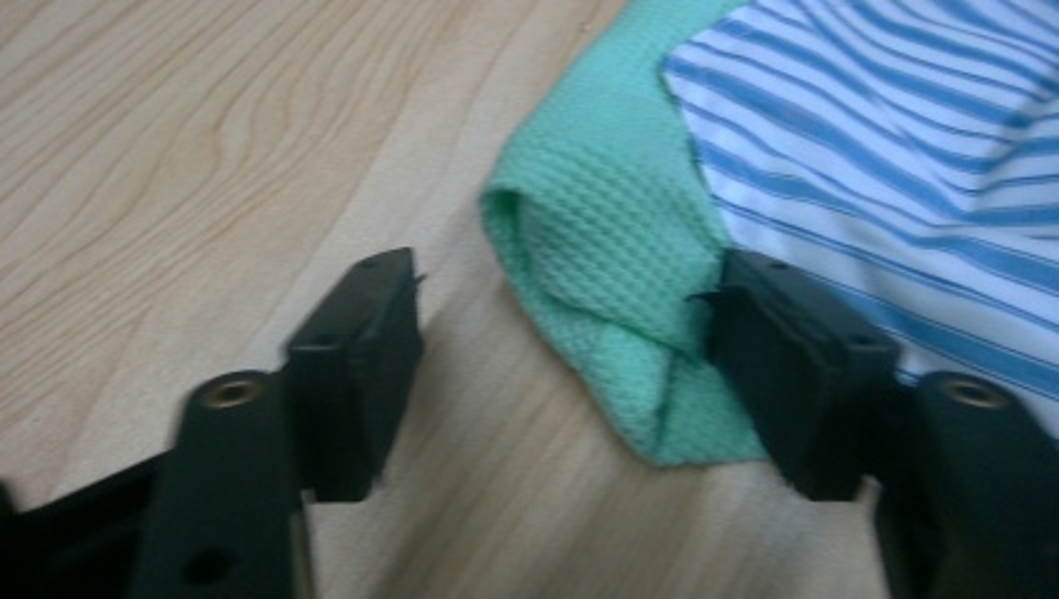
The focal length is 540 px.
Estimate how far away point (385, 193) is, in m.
0.122
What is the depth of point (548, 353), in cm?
10.7
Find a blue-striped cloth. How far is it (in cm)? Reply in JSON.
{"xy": [870, 106], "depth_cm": 11.8}
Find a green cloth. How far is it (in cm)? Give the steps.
Pixel: (605, 230)
Endpoints: (494, 239), (721, 229)
Apparent span = √((721 − 494)² + (239 − 229)²) = 227 px
Actual span ≈ 4.0 cm
Distance from the camera = focal length × actual span ÷ apparent span = 540 × 4.0 ÷ 227 = 9.5 cm
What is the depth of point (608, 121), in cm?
9.5
